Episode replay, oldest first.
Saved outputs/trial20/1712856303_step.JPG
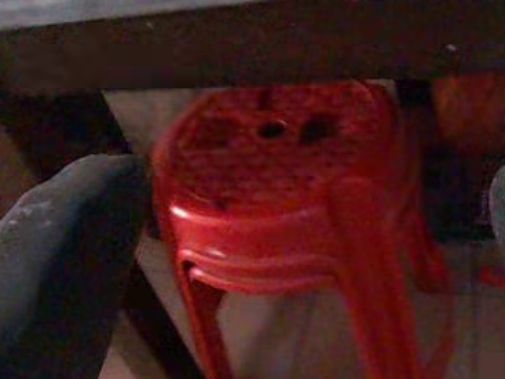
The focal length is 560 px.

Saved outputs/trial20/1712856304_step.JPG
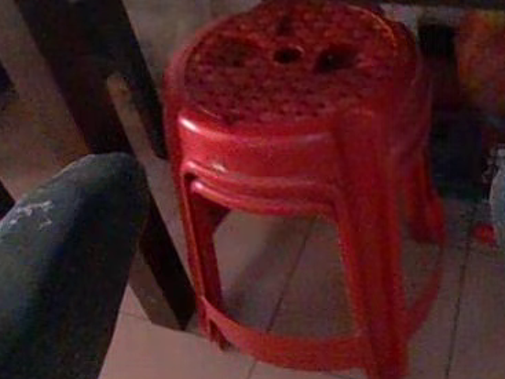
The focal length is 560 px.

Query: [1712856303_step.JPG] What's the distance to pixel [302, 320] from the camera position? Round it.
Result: 95 centimeters.
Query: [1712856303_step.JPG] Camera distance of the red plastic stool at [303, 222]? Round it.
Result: 53 centimeters.
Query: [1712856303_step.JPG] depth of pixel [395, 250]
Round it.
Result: 57 centimeters.
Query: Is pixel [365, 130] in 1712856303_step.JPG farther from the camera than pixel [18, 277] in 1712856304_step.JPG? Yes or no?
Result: Yes.
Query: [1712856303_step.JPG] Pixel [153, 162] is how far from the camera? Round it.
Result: 65 centimeters.
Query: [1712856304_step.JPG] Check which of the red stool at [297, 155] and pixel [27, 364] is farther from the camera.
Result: The red stool at [297, 155].
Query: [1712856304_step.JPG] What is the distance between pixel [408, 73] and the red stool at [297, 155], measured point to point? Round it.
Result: 15 centimeters.
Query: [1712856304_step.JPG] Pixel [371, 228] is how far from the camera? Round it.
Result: 63 centimeters.
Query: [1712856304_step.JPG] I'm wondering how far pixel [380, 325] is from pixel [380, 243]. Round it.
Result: 17 centimeters.
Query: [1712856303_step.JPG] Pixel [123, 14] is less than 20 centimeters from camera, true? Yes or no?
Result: No.
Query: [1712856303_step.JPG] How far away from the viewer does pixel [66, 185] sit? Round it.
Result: 8 centimeters.
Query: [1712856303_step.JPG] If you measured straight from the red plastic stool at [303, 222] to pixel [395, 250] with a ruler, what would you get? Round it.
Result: 11 centimeters.
